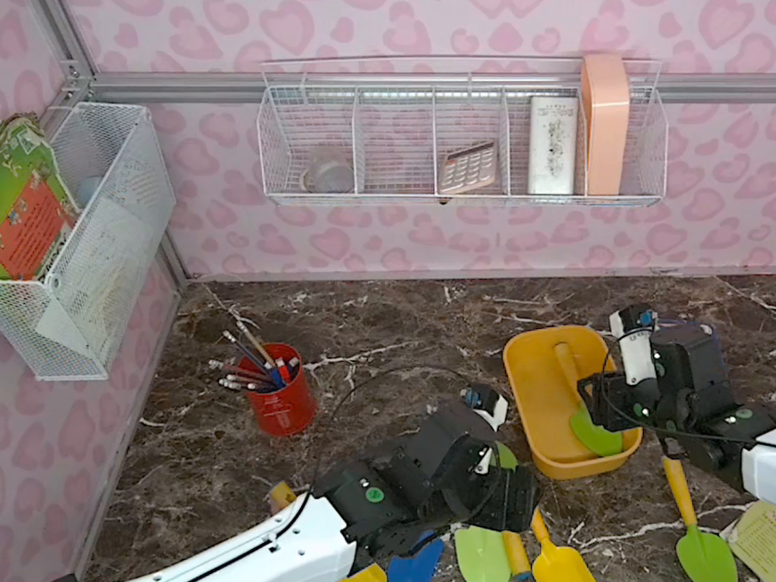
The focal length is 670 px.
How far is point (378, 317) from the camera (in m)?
1.187
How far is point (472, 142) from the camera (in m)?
1.024
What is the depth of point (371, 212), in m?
1.169
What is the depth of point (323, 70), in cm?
97.3
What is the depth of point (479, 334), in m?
1.150
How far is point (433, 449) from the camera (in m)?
0.584
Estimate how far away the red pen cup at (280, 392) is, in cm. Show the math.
Physical size ≈ 15.3 cm
Opposite edges: (266, 344), (295, 439)
Apparent size = √((295 − 266)² + (439 − 344)²) = 99 px
Distance from the camera = focal length × physical size / apparent size = 670 × 15.3 / 99 = 103.5 cm
